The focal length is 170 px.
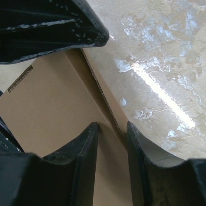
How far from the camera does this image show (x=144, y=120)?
22.2cm

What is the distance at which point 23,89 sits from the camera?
17.7 centimetres

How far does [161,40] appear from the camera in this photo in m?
0.212

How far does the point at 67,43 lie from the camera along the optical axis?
4.66 inches

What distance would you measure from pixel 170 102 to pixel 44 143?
0.160 meters

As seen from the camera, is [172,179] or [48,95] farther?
[48,95]

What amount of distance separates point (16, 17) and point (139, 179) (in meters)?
0.099

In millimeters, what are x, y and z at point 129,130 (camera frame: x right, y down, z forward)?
(19, 20, 122)

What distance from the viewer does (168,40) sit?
211 millimetres

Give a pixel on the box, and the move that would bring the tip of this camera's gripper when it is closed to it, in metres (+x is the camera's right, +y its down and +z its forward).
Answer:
[46, 98], offset (-0.063, -0.025, 0.020)

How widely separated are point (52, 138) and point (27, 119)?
3.6 centimetres

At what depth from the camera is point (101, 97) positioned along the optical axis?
0.152 meters

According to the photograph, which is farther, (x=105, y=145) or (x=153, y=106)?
(x=153, y=106)

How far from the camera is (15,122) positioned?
0.195 metres

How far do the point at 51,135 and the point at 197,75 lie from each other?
0.192 metres

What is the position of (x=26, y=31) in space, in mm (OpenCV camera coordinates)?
(-45, -42, 102)

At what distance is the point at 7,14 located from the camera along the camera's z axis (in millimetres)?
89
